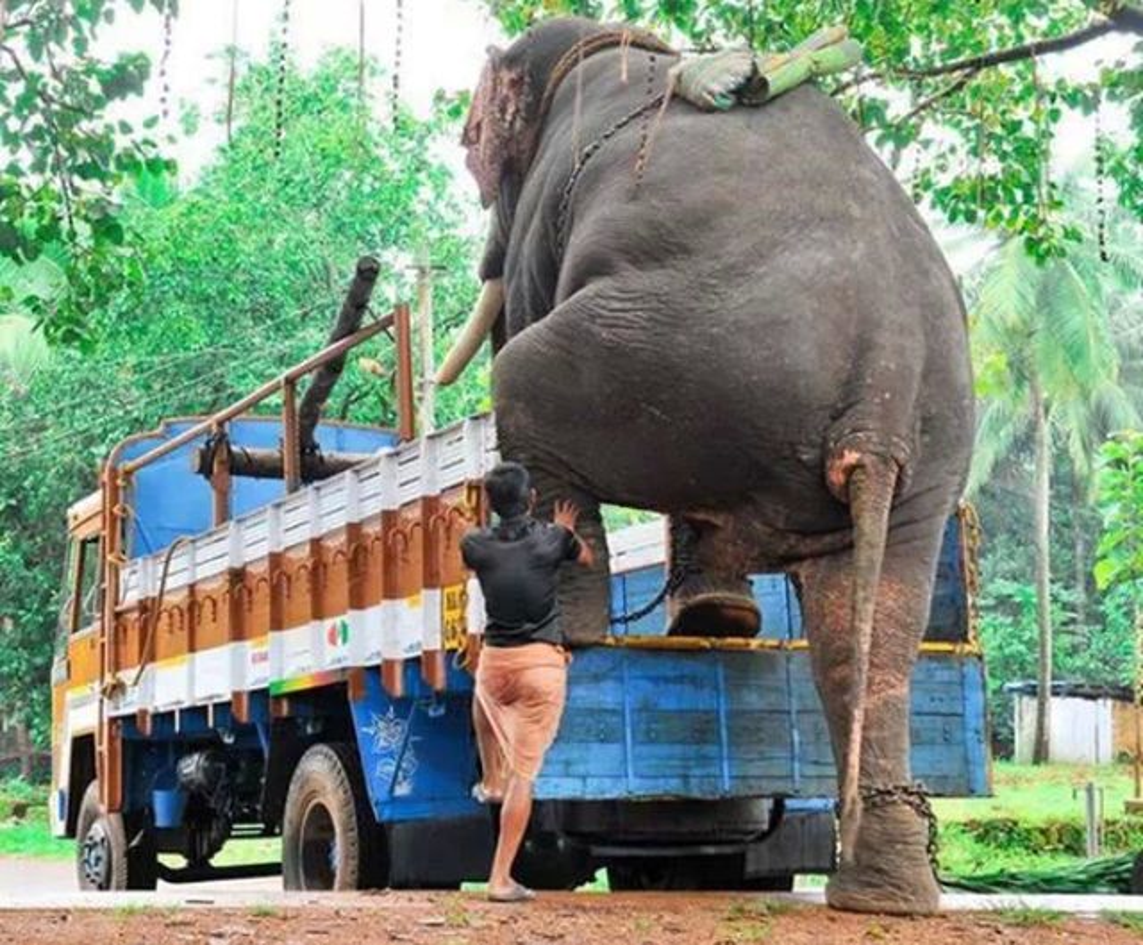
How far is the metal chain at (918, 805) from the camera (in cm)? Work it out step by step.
Edge pixels: (861, 792), (940, 876)
True span ~ 37.6 cm
Apparent span = sqrt((940 - 861)**2 + (876 - 792)**2) = 115 px
Focal length ~ 1920 px
Depth = focal length * true span / apparent span = 1920 * 37.6 / 115 = 627.8 cm
